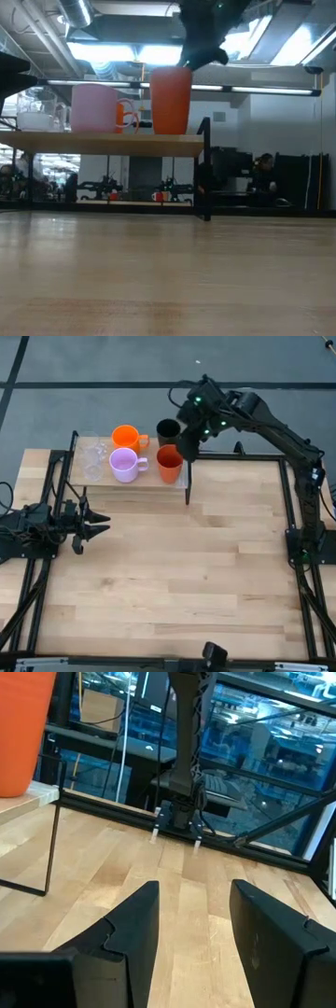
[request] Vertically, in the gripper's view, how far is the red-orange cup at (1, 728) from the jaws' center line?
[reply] up: 0.060 metres
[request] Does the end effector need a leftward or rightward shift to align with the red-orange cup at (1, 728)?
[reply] left
